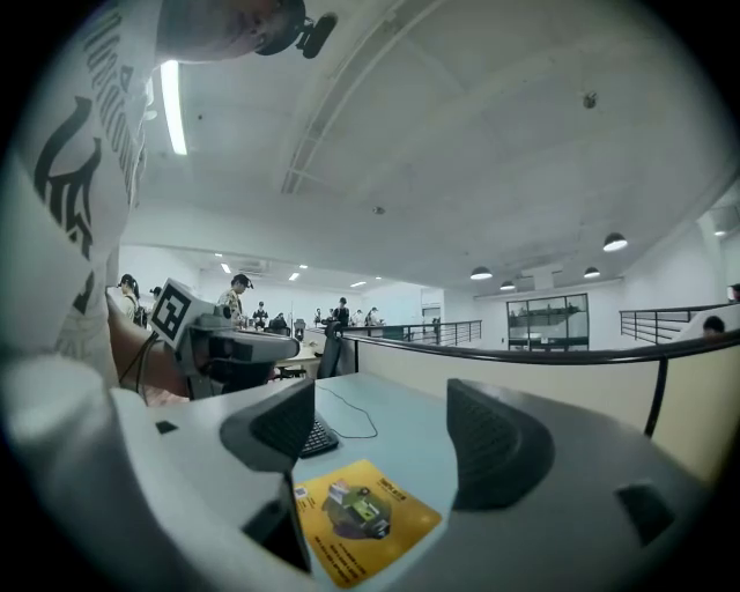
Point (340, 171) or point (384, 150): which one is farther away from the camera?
point (340, 171)
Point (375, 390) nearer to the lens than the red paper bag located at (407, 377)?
I can't answer that: there isn't a red paper bag in the photo.
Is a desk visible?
yes
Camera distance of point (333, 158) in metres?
2.32 m
